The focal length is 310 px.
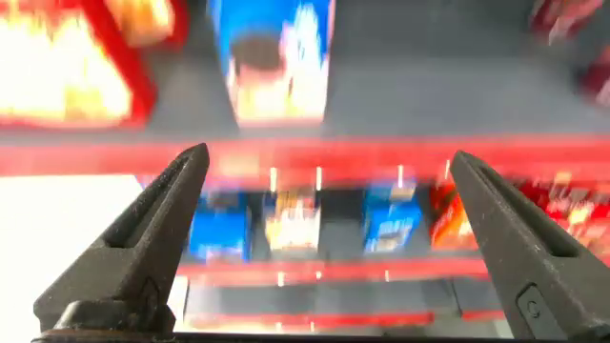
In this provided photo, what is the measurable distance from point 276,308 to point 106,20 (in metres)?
0.92

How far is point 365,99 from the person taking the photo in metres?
0.36

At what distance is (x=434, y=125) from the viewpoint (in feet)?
1.11

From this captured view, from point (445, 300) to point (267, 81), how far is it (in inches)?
39.83

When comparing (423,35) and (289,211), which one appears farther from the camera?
(289,211)

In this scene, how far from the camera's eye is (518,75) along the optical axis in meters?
0.39

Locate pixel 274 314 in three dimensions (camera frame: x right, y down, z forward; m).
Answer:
(-0.097, 0.443, 0.984)

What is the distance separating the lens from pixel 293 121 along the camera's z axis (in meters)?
0.34

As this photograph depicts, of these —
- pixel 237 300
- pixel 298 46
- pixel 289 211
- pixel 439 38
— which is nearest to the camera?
pixel 298 46

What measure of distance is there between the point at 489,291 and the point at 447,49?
0.94 m

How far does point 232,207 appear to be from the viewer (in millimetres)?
664

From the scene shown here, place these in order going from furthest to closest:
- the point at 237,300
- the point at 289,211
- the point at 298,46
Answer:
the point at 237,300
the point at 289,211
the point at 298,46

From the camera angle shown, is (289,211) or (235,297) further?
(235,297)

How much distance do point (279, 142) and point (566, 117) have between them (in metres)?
0.33

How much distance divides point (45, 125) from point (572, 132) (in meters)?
0.58

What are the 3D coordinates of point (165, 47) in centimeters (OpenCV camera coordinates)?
(-18.1, -16.7, 40.2)

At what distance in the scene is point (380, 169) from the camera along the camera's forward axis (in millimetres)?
320

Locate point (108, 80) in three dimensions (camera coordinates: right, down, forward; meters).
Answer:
(-0.188, -0.091, 0.295)

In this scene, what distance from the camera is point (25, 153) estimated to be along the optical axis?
323 mm

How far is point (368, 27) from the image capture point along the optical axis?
43.6 centimetres

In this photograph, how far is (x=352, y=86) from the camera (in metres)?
0.37

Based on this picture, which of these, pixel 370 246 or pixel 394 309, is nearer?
pixel 370 246

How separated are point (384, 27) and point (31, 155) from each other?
0.46m
